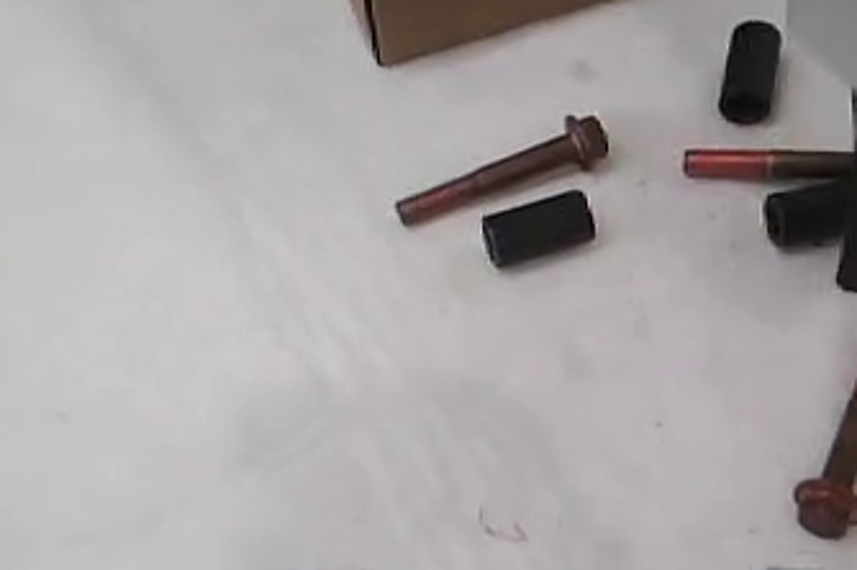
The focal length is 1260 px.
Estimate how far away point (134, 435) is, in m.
0.372
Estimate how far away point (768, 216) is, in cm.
40.6
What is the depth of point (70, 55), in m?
0.451
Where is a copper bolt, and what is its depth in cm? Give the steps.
Position in the image: (583, 145)
Edge pixels: (414, 225), (605, 129)
Size in the image = √((605 - 414)² + (225 - 129)²) = 214 px
Actual size ≈ 7.0 cm
Distance from the camera = focal length × actual size / size in the image = 1260 × 7.0 / 214 = 41.2 cm
